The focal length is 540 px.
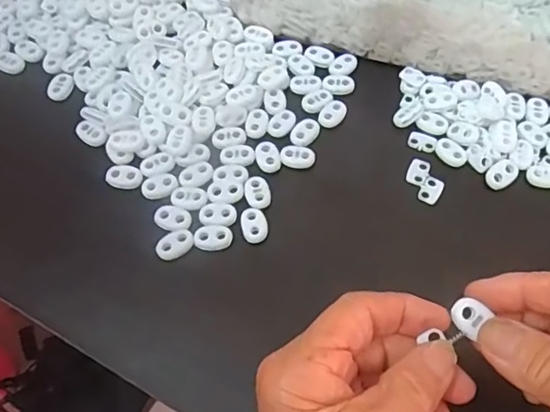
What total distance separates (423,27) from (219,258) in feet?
0.656

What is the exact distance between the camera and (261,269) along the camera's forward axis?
1.041 feet

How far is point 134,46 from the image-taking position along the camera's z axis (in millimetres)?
392

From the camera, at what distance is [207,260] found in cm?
32.2

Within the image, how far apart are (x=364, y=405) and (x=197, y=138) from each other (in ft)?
0.704

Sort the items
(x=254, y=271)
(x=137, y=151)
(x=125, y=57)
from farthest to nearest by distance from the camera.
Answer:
(x=125, y=57)
(x=137, y=151)
(x=254, y=271)

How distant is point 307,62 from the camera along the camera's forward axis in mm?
388

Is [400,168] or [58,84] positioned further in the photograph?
[58,84]

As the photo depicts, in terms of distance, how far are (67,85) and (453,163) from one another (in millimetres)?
274

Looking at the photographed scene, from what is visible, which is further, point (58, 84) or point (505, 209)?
point (58, 84)

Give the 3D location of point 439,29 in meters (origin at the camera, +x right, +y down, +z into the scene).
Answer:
(0.109, -0.117, 0.346)

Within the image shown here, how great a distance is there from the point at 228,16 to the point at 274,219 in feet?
0.556

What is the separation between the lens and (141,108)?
1.217 ft

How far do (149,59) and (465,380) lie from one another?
29.3 centimetres

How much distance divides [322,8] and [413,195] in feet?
0.530

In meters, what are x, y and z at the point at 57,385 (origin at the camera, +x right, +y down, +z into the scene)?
(-0.377, 0.313, 0.963)

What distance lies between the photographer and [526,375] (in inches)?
8.06

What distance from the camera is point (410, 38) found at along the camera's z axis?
359 millimetres

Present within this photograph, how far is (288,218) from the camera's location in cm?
32.9

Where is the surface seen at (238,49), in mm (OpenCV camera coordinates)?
(-26, -113, 388)

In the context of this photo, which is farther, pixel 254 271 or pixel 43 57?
pixel 43 57

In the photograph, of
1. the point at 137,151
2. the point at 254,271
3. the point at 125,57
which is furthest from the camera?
the point at 125,57

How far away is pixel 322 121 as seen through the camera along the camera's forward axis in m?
0.361
